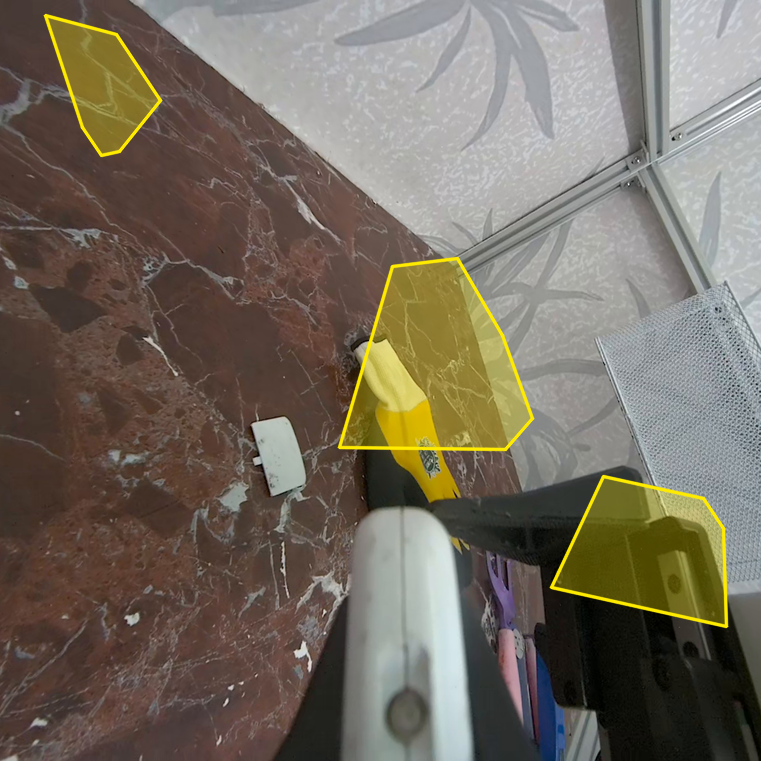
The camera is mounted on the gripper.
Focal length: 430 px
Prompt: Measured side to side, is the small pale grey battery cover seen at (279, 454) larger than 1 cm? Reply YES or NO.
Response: YES

